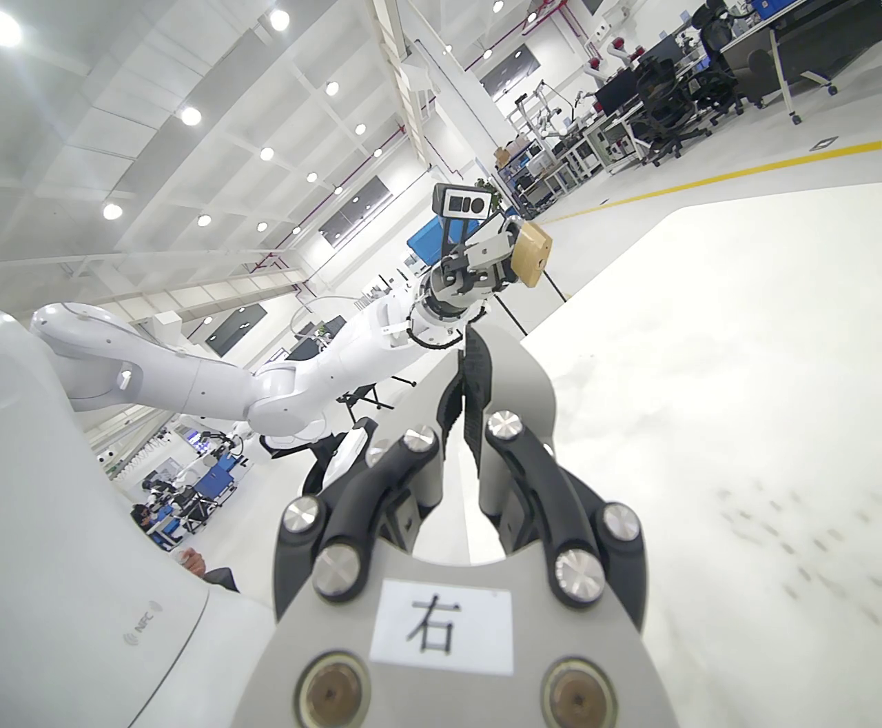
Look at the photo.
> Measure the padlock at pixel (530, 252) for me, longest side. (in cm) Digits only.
4.6
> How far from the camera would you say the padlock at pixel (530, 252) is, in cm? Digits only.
27.6
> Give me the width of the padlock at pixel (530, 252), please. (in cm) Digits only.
3.1
